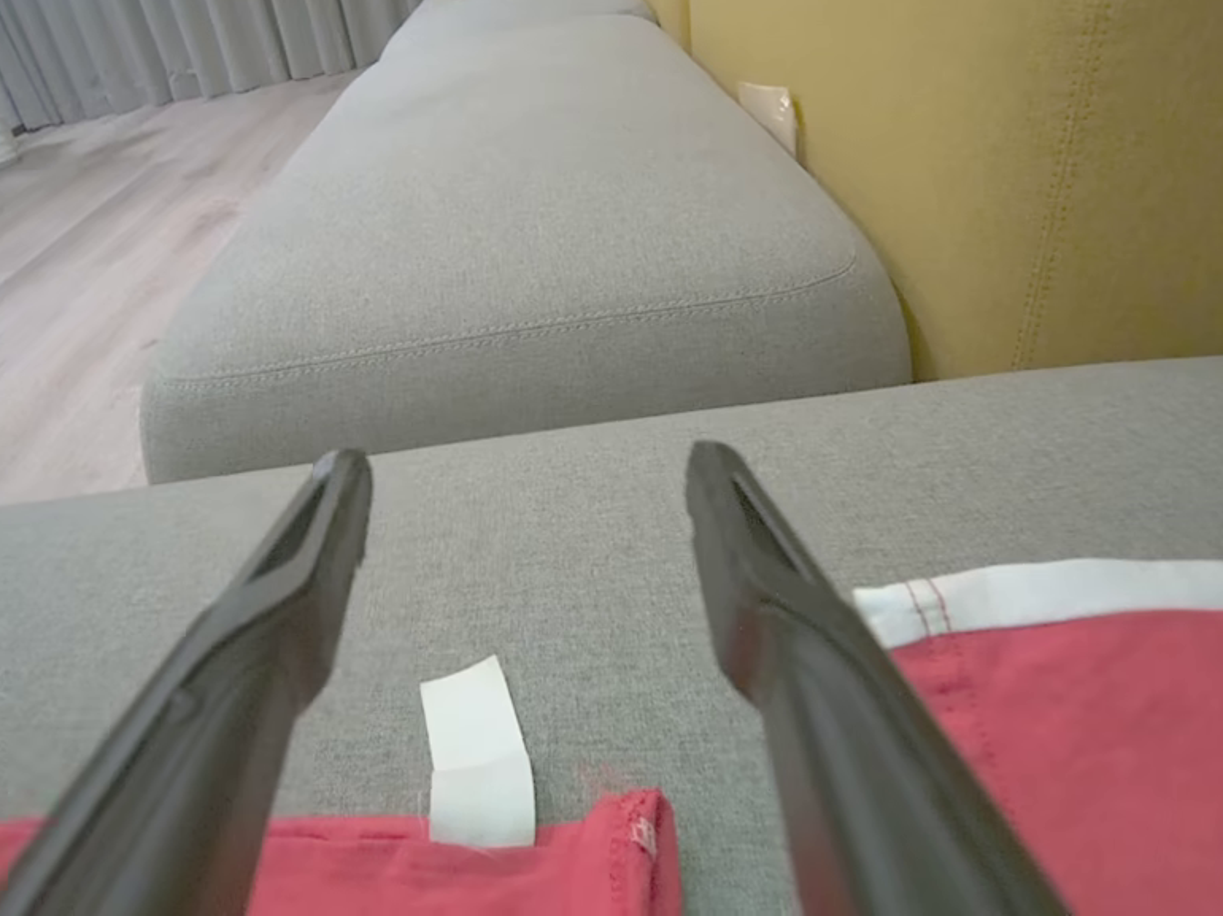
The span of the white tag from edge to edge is 2.6 centimetres.
